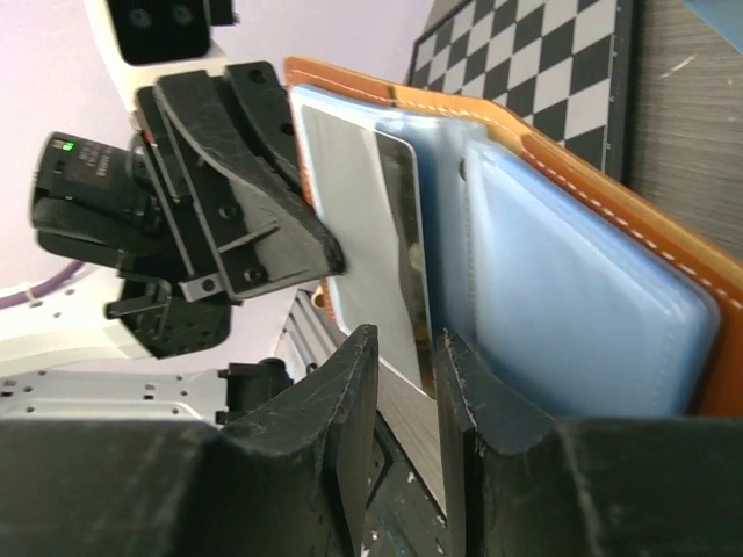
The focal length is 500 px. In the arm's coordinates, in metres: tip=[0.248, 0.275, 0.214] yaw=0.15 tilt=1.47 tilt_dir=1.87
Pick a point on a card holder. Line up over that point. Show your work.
Card holder: pixel (669, 255)
Where the gripper would land: (413, 338)
Gap right in the picture ≈ 0.080 m
Gap up in the picture ≈ -0.012 m (as if seen from straight overhead; perspective puts the point's pixel above the landing spot)
Picture right, in the arm's axes = (cos(yaw), sin(yaw)) = (cos(0.15), sin(0.15)) = (0.989, 0.149)
Picture up, in the arm's axes = (-sin(yaw), cos(yaw)) = (-0.149, 0.989)
Move = gap right × picture right + gap up × picture up = 0.080 × (0.989, 0.149) + (-0.012) × (-0.149, 0.989) = (0.081, 0.000) m
Goal = tip + move = (0.248, 0.275) + (0.081, 0.000) = (0.329, 0.275) m
Distance to move = √(0.081² + 0.000²) = 0.081 m
Lined up already (within 0.02 m)? 0.081 ≥ 0.02, so no
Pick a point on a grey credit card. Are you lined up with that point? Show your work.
Grey credit card: pixel (368, 226)
Where the gripper would land: (413, 338)
Gap right in the picture ≈ 0.008 m (as if seen from straight overhead; perspective puts the point's pixel left of the landing spot)
Gap up in the picture ≈ 0.028 m
Picture right, in the arm's axes = (cos(yaw), sin(yaw)) = (cos(0.15), sin(0.15)) = (0.989, 0.149)
Picture up, in the arm's axes = (-sin(yaw), cos(yaw)) = (-0.149, 0.989)
Move = gap right × picture right + gap up × picture up = 0.008 × (0.989, 0.149) + 0.028 × (-0.149, 0.989) = (0.004, 0.029) m
Goal = tip + move = (0.248, 0.275) + (0.004, 0.029) = (0.252, 0.304) m
Distance to move = √(0.004² + 0.029²) = 0.029 m
Lined up (within 0.02 m)? 0.029 ≥ 0.02, so no
